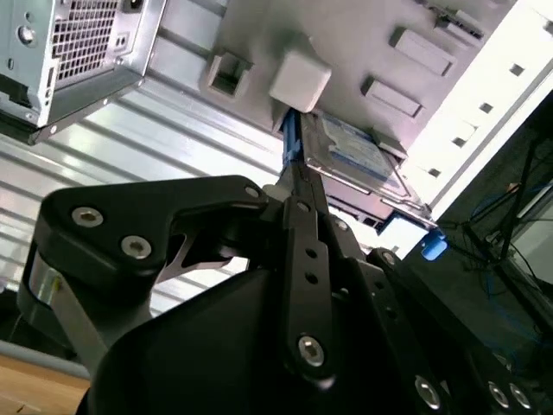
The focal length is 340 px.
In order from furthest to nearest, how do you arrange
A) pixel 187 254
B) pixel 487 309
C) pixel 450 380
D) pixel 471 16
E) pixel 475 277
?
pixel 487 309, pixel 475 277, pixel 471 16, pixel 187 254, pixel 450 380

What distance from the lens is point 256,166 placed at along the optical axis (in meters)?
0.38

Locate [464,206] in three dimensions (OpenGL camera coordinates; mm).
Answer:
(742, -3, -1332)

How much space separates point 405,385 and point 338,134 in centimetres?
24.2

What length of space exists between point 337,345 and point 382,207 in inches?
6.44

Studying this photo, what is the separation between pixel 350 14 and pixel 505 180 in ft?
4.15

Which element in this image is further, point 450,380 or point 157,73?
point 157,73

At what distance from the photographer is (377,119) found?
0.34 m

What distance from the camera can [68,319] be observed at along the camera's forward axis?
0.238 ft

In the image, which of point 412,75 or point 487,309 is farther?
point 487,309

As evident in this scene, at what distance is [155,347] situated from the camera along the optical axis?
0.192ft

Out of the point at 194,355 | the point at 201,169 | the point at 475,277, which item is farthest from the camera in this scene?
the point at 475,277

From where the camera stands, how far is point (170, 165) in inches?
14.93

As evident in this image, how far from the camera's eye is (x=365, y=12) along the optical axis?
0.29 metres

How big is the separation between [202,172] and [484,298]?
1.63 meters

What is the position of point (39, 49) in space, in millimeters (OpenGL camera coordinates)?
(-113, 74, -162)

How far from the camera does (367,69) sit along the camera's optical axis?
31.5 centimetres

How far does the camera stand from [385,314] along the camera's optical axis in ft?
0.27

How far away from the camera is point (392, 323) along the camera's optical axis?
79 mm

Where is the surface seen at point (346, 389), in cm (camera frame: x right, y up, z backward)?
(1.4, -3.6, -6.7)

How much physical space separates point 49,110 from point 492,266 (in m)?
1.20

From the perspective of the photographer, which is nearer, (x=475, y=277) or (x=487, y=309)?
(x=475, y=277)

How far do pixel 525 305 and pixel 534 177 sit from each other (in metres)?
0.49
